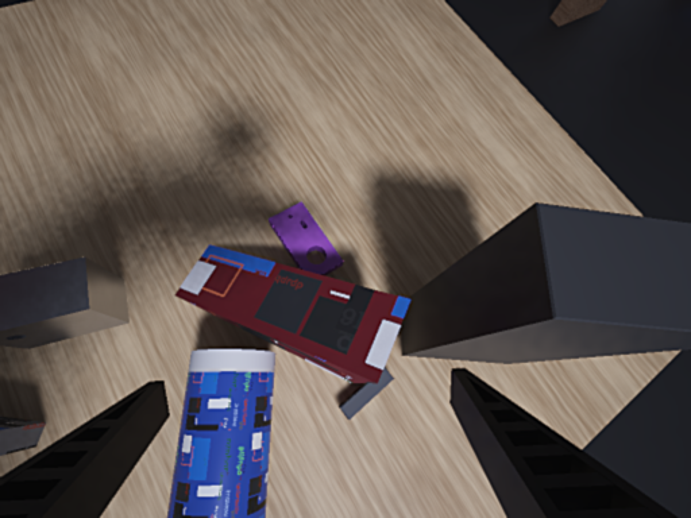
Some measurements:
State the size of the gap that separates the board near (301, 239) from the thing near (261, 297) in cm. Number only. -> 0.7
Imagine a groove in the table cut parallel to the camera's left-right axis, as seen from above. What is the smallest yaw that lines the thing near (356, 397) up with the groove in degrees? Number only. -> 39
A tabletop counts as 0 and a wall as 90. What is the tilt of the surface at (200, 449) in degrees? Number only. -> 19
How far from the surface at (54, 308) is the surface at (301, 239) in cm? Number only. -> 19.8
